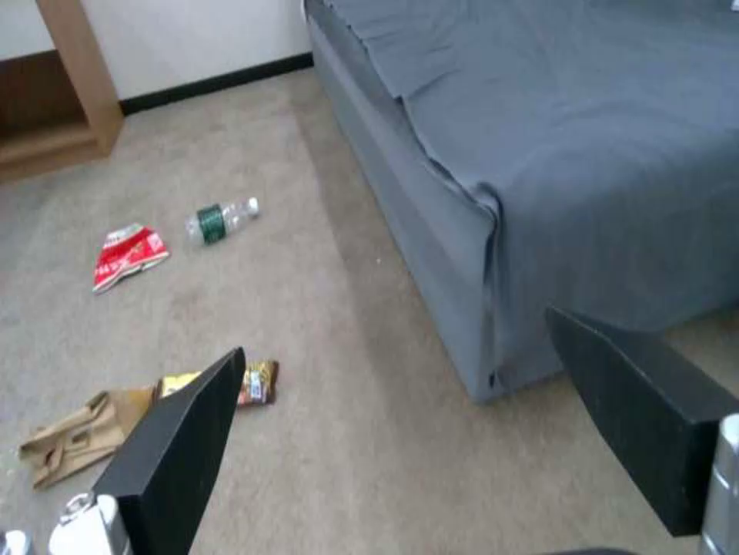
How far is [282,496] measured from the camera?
0.535 metres

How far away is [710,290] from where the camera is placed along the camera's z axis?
0.525 meters

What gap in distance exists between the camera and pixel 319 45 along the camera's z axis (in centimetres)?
113.3

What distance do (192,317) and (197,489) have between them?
2.496 feet

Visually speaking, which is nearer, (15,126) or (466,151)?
(466,151)

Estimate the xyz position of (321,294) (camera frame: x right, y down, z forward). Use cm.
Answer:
(-10.0, 3.2, 78.5)

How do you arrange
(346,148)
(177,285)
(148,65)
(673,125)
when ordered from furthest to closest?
(148,65)
(346,148)
(177,285)
(673,125)

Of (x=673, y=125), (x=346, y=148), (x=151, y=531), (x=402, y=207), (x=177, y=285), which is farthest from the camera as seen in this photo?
(x=346, y=148)

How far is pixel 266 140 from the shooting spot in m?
1.276

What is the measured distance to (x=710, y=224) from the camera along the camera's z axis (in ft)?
1.465

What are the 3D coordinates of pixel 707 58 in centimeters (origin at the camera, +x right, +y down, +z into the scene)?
(47.3, -22.6, 52.4)

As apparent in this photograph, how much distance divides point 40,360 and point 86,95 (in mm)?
831

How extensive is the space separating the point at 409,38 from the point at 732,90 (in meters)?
0.479

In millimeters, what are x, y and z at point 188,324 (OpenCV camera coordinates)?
(-372, 77, 770)

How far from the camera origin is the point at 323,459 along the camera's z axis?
0.562 metres

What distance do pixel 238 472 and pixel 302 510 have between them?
0.114m

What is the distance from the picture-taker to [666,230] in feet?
1.404

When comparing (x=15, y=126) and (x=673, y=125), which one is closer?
(x=673, y=125)

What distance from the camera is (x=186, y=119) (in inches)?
58.10

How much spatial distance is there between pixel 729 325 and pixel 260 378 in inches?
30.72

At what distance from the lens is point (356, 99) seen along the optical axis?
80.8 centimetres

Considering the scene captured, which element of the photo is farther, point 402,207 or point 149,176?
point 149,176

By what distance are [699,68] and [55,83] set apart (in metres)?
1.869
